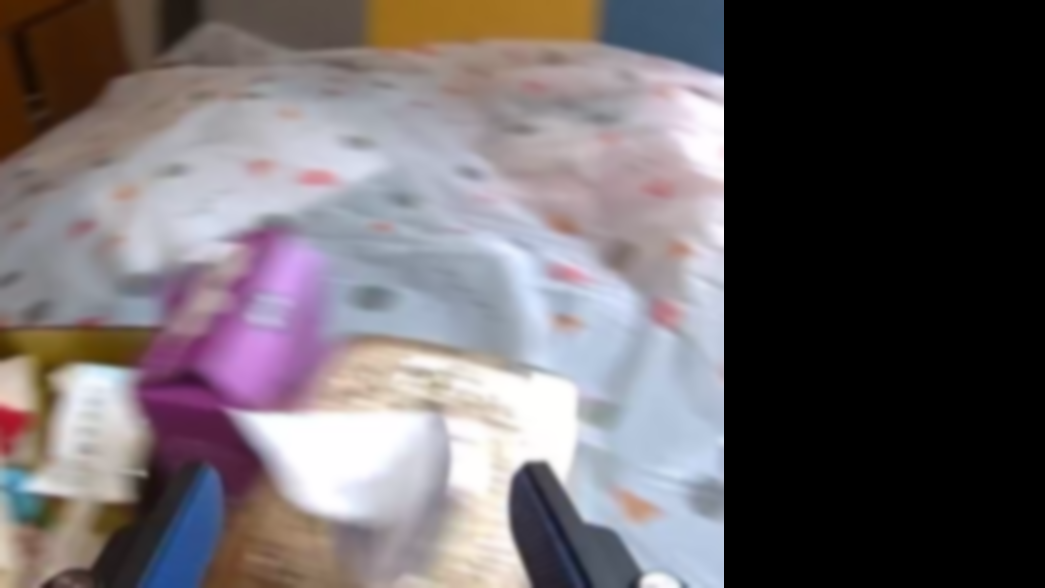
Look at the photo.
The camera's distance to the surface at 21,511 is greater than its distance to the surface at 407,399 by 1.6 inches.
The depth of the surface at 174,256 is 19.3 inches.
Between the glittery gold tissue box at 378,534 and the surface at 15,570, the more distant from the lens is the surface at 15,570.
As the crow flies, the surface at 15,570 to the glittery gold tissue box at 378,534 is 7.1 inches.
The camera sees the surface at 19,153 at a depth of 32.5 inches.
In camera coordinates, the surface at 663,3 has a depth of 28.2 inches.
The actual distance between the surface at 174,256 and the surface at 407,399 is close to 12.7 inches.
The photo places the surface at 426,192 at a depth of 22.9 inches.
